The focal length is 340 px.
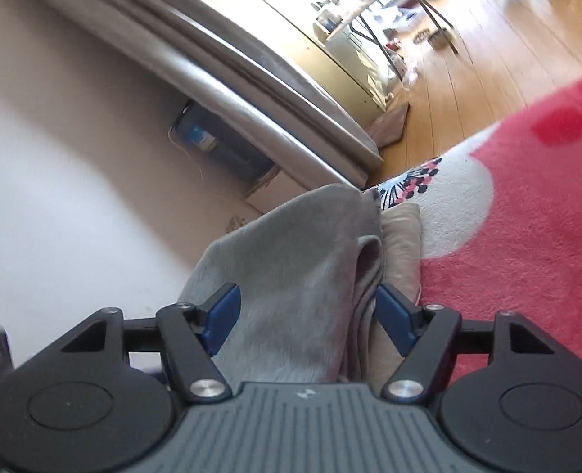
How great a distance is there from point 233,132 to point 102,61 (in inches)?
26.58

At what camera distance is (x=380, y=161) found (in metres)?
1.22

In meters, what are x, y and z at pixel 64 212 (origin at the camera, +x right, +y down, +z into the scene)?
(-0.695, -0.062, 0.856)

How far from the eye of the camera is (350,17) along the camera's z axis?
4.037ft

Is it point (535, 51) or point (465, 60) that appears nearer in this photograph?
point (535, 51)

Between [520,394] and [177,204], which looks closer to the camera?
[520,394]

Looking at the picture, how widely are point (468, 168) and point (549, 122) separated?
0.08 meters

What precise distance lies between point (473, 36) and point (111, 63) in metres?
1.67

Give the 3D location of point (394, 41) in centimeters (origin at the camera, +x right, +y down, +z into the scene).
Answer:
(69.4, -131.2, 191.1)

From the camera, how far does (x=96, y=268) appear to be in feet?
2.88

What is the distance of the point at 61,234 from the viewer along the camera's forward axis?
32.88 inches

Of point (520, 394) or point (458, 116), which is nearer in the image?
point (520, 394)

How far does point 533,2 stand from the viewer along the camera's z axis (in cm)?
97.1

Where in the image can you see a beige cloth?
(404, 241)

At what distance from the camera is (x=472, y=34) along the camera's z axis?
1276 mm

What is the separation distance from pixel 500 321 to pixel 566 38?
4.452ft

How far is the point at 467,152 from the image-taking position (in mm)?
242

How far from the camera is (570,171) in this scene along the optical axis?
153 millimetres

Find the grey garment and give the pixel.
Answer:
(300,250)
